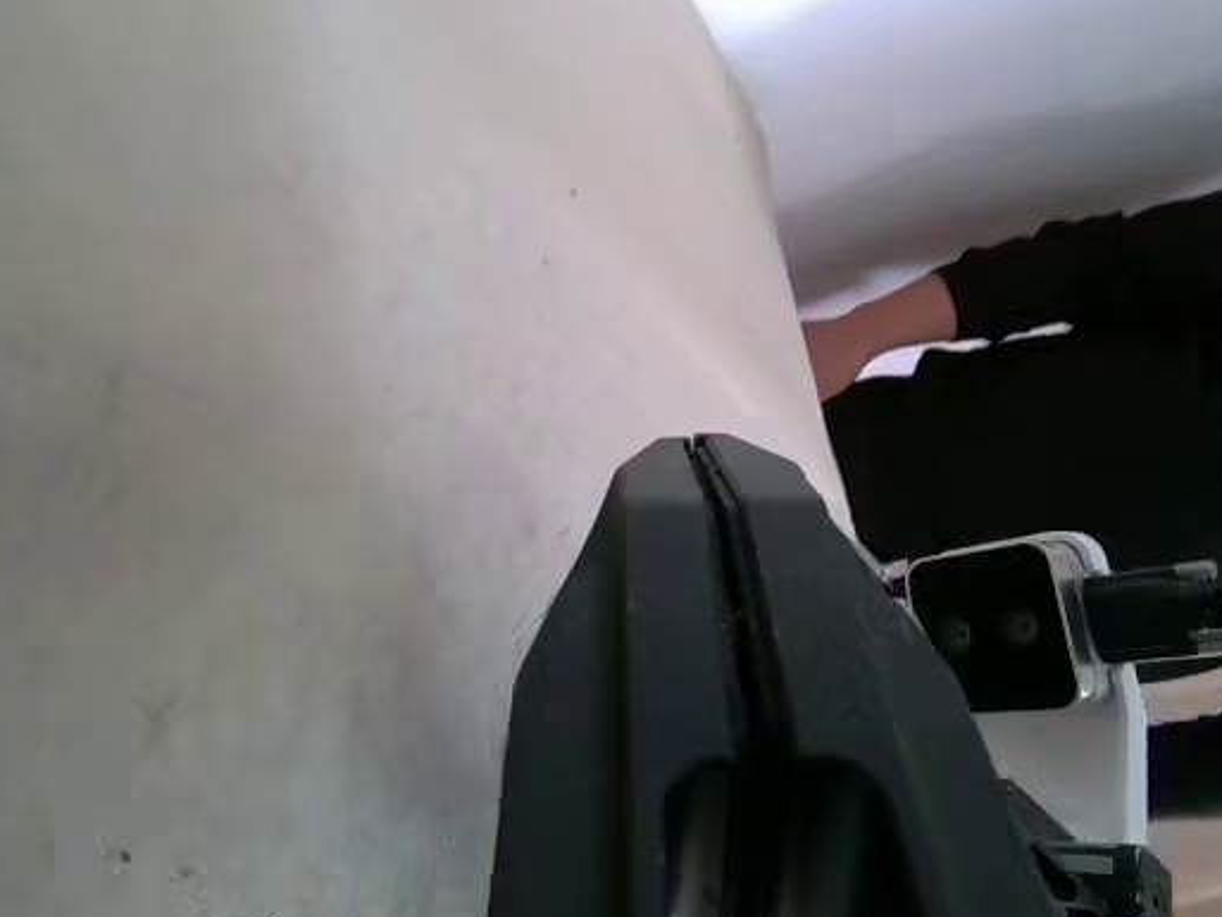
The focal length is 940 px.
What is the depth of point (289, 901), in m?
0.12
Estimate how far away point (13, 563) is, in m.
0.10
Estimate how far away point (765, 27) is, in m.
0.73
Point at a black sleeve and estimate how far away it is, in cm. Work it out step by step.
Pixel: (1151, 265)
Opposite edges: (1142, 214), (1161, 321)
Apparent span = sqrt((1161 - 1142)**2 + (321 - 214)**2) = 109 px
Physical span ~ 10.0 cm
Depth = focal length * physical span / apparent span = 940 * 10.0 / 109 = 86.2 cm
